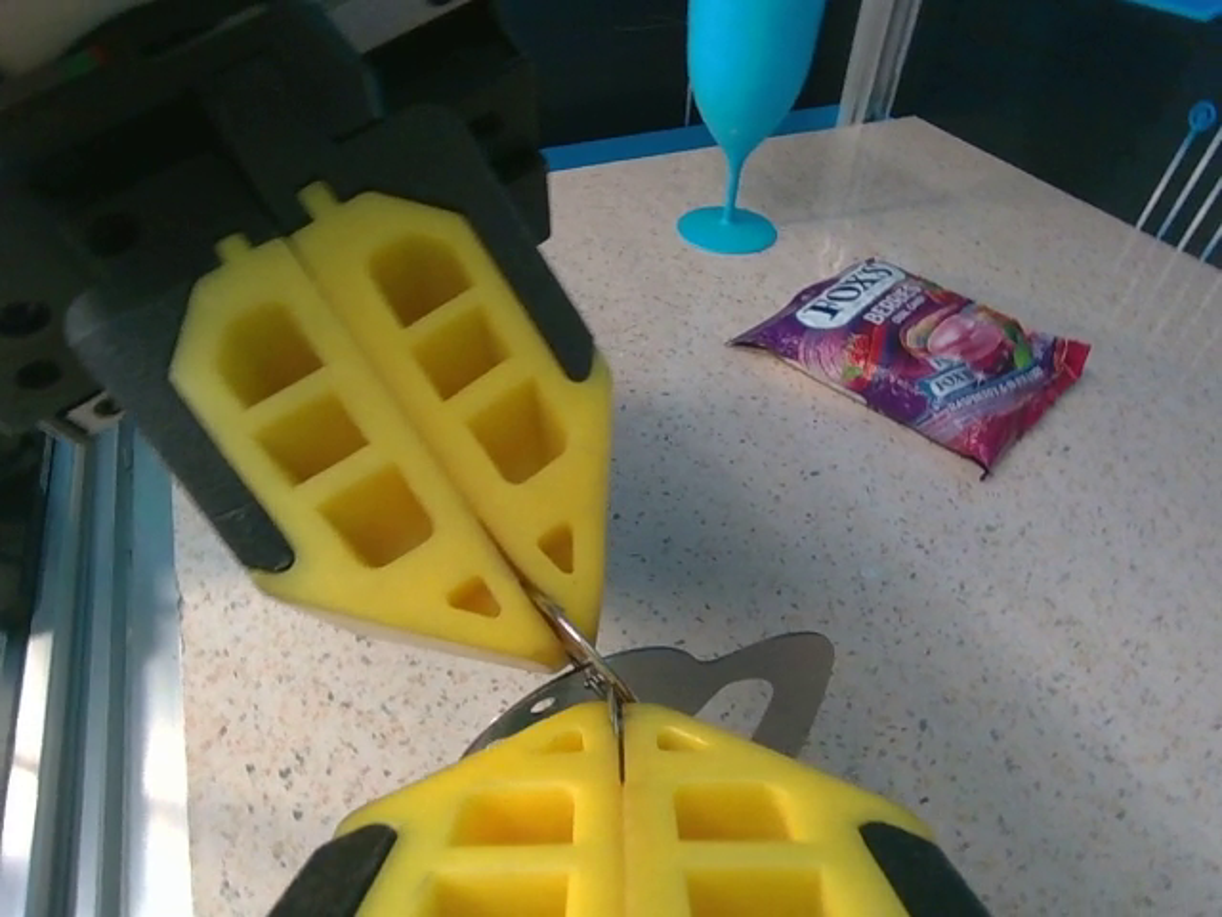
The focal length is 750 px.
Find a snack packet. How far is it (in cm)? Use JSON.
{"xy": [930, 358], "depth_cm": 40.2}
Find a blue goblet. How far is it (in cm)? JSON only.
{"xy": [749, 46], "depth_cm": 44.3}
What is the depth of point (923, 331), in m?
0.419
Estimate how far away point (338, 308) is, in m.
0.089
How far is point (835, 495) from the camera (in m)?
0.368
